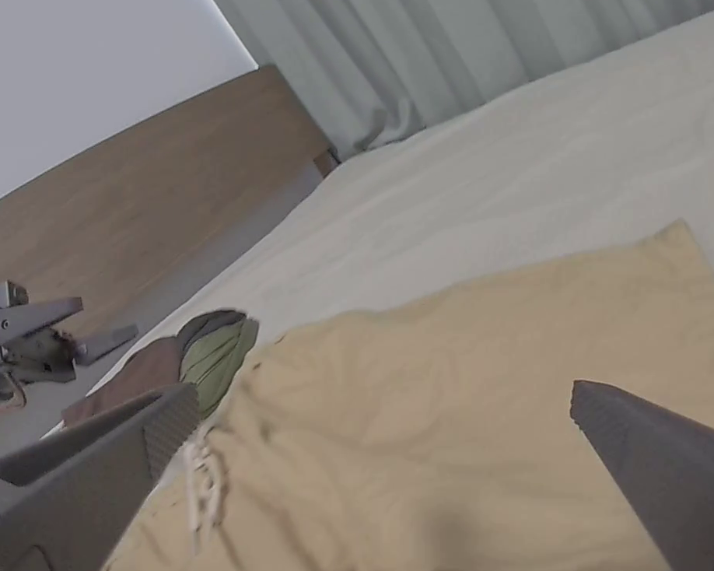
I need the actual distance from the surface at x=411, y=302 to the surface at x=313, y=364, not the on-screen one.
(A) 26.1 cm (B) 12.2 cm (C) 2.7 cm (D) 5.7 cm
B

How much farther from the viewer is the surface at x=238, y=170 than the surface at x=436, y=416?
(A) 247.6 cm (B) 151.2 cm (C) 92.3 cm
C

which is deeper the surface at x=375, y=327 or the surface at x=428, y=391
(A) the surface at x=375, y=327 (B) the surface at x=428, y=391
A

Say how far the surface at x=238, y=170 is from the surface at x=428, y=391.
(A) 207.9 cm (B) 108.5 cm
B

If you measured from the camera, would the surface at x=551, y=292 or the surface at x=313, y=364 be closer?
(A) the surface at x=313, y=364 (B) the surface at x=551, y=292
B

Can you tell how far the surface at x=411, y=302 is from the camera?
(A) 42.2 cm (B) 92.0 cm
A

